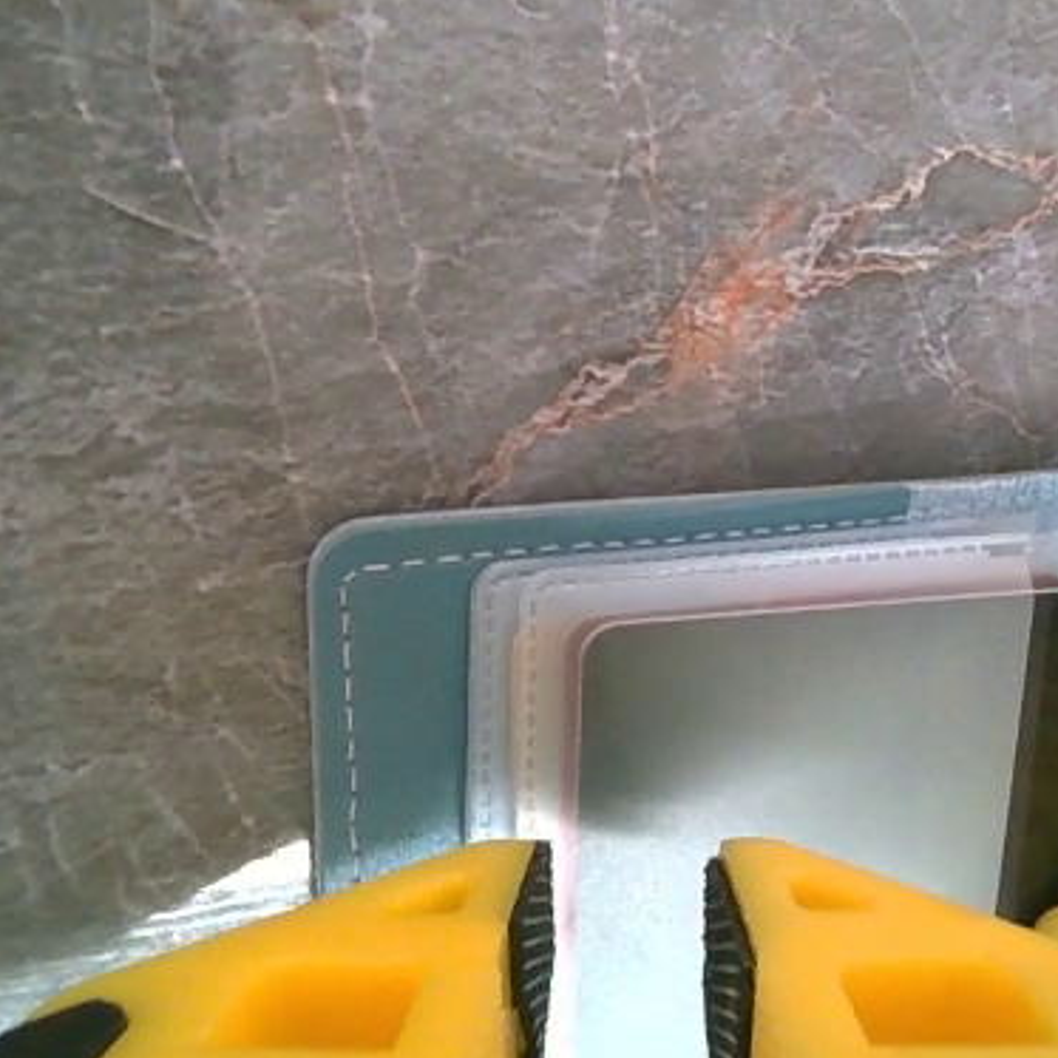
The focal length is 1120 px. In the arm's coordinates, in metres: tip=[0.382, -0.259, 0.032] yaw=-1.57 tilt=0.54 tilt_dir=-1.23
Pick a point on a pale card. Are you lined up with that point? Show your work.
Pale card: at (812, 758)
Going straight down, the gripper lands at: (574, 830)
Error right in the picture ≈ 0.025 m
Error up in the picture ≈ 0.002 m
Picture right, in the arm's axes = (cos(yaw), sin(yaw)) = (cos(-1.57), sin(-1.57)) = (0.001, -1.000)
Picture up, in the arm's axes = (-sin(yaw), cos(yaw)) = (1.000, 0.001)
Move = error right × picture right + error up × picture up = 0.025 × (0.001, -1.000) + 0.002 × (1.000, 0.001) = (0.002, -0.025) m
Goal = tip + move = (0.382, -0.259) + (0.002, -0.025) = (0.384, -0.284) m
Length of the move = √(0.002² + (-0.025)²) = 0.025 m
Lined up (within 0.02 m)? 0.025 ≥ 0.02, so no
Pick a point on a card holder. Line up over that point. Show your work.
Card holder: at (387, 702)
Going straight down, the gripper lands at: (574, 830)
Error right in the picture ≈ -0.014 m
Error up in the picture ≈ 0.014 m
Picture right, in the arm's axes = (cos(yaw), sin(yaw)) = (cos(-1.57), sin(-1.57)) = (0.001, -1.000)
Picture up, in the arm's axes = (-sin(yaw), cos(yaw)) = (1.000, 0.001)
Move = error right × picture right + error up × picture up = -0.014 × (0.001, -1.000) + 0.014 × (1.000, 0.001) = (0.014, 0.014) m
Goal = tip + move = (0.382, -0.259) + (0.014, 0.014) = (0.396, -0.245) m
Length of the move = √(0.014² + 0.014²) = 0.01980 m
Lined up already (within 0.02 m)? 0.01980 < 0.02, so yes
